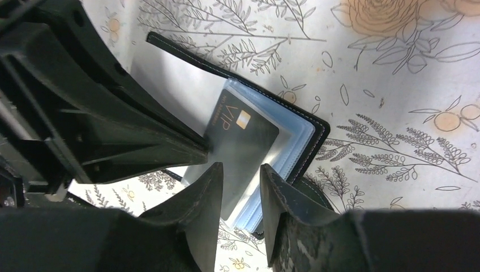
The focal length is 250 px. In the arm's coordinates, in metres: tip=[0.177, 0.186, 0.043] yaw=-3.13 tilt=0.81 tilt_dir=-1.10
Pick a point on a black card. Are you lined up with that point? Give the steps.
Black card: pixel (240, 135)
Going straight down, the gripper lands at: (253, 161)
Offset right in the image ≈ -0.011 m
Offset up in the image ≈ 0.017 m
Image right, in the arm's axes = (cos(yaw), sin(yaw)) = (cos(-3.13), sin(-3.13)) = (-1.000, -0.012)
Image up, in the arm's axes = (-sin(yaw), cos(yaw)) = (0.012, -1.000)
Move = offset right × image right + offset up × image up = -0.011 × (-1.000, -0.012) + 0.017 × (0.012, -1.000) = (0.011, -0.017) m
Target = tip + move = (0.177, 0.186) + (0.011, -0.017) = (0.188, 0.169) m
Length of the move = √(0.011² + (-0.017)²) = 0.02025 m
Lined up (within 0.02 m)? 0.02025 ≥ 0.02, so no
